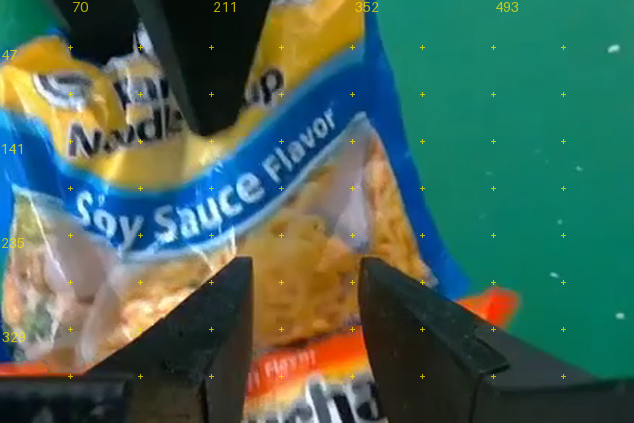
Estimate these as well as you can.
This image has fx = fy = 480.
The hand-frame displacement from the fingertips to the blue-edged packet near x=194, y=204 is 0.03 m to the left, 0.01 m up and 0.01 m forward.
